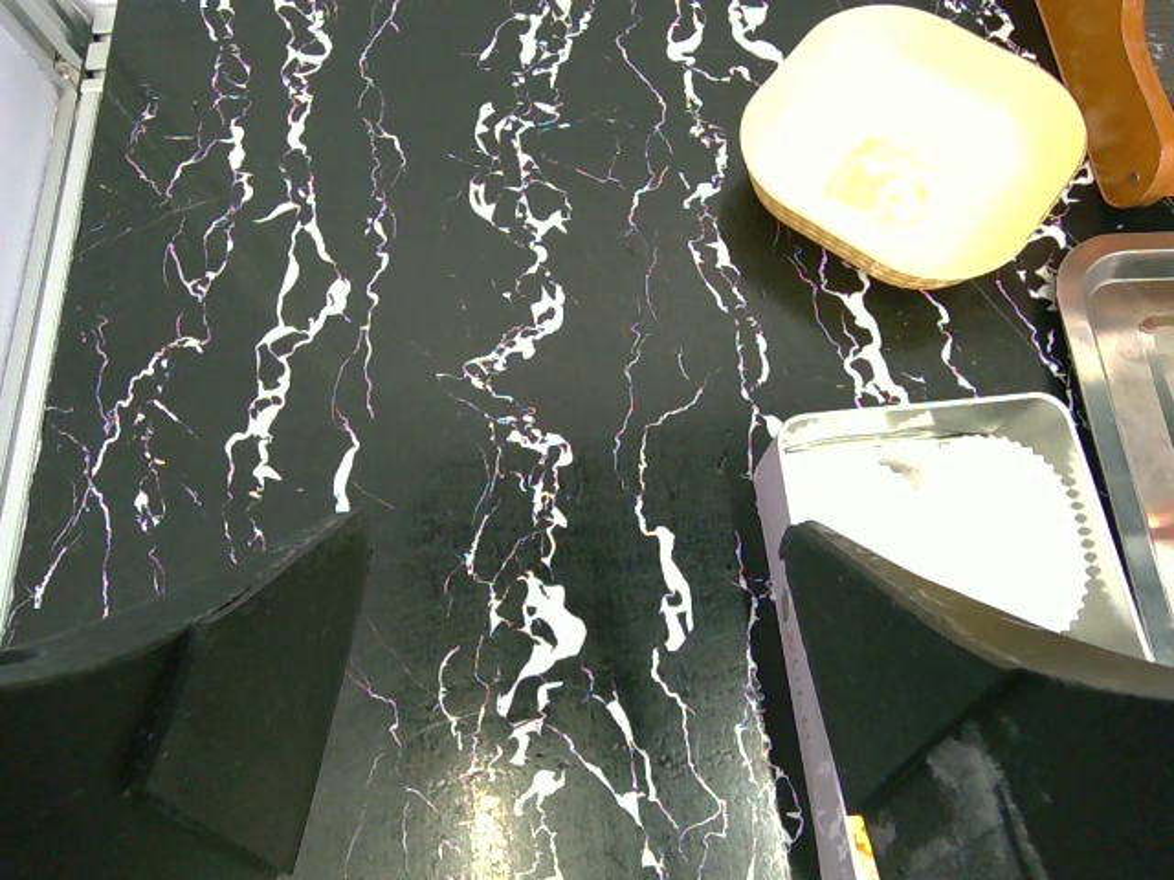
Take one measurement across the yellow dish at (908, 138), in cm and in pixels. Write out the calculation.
Physical size ≈ 14.6 cm
Edge pixels: (780, 64), (1041, 224)
Size in pixels = sqrt((1041 - 780)^2 + (224 - 64)^2) = 306 px
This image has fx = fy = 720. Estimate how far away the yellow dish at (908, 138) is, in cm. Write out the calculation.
Depth = focal length * physical size / size in pixels = 720 * 14.6 / 306 = 34.4 cm
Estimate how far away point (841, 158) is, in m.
0.371
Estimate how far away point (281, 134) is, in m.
0.392
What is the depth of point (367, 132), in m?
0.390
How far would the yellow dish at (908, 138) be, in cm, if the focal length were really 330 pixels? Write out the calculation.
Depth = focal length * physical size / size in pixels = 330 * 14.6 / 306 = 15.7 cm
